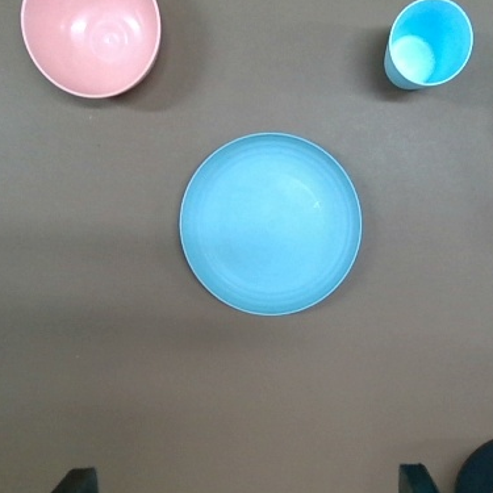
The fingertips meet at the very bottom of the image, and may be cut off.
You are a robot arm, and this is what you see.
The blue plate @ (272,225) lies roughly 433mm from the fingertips.
